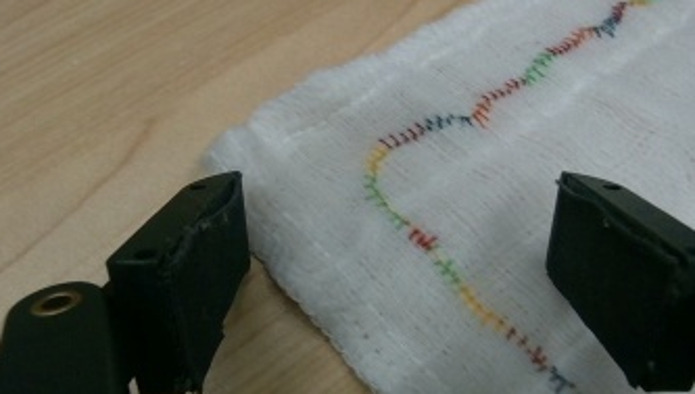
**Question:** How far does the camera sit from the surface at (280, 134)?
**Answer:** 11.9cm

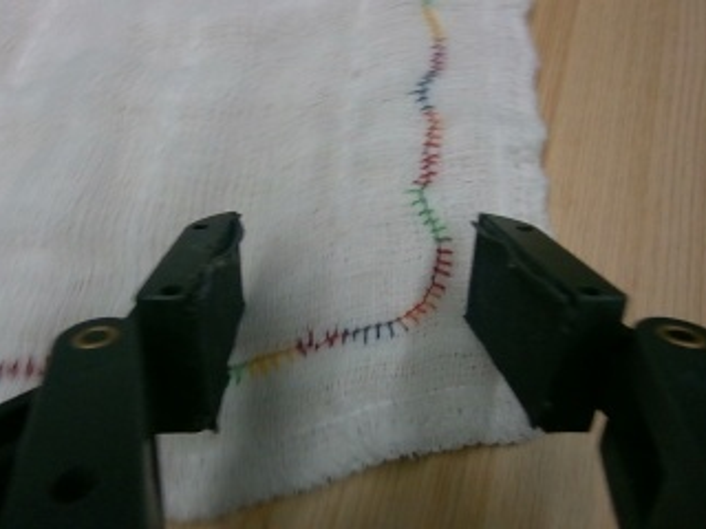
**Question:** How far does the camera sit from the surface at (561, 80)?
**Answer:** 14.5cm

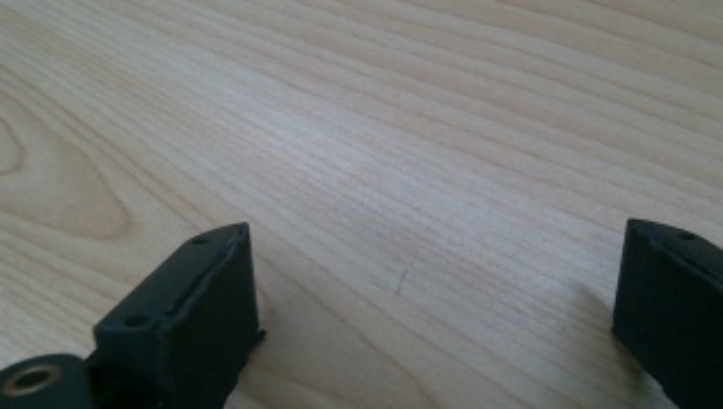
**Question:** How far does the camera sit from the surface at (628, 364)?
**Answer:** 9.6cm

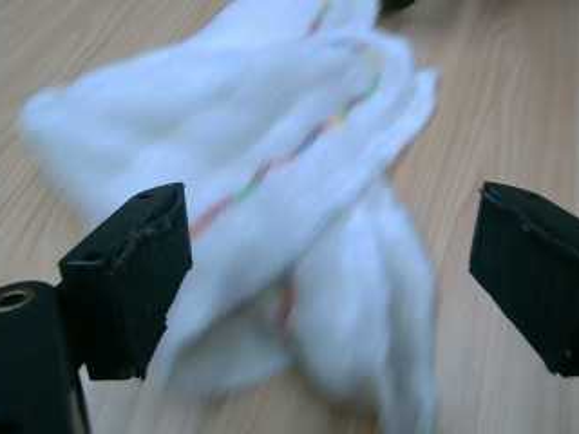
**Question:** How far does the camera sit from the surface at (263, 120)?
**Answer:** 16.9cm

